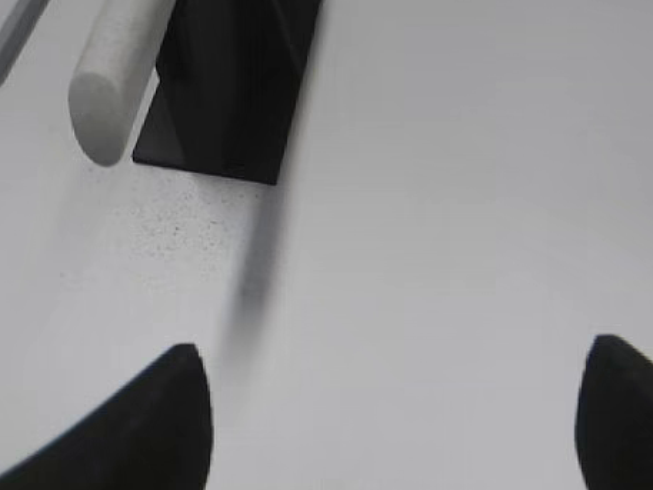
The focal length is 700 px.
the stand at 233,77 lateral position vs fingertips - 8.2 cm left
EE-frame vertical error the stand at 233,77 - 0.3 cm up
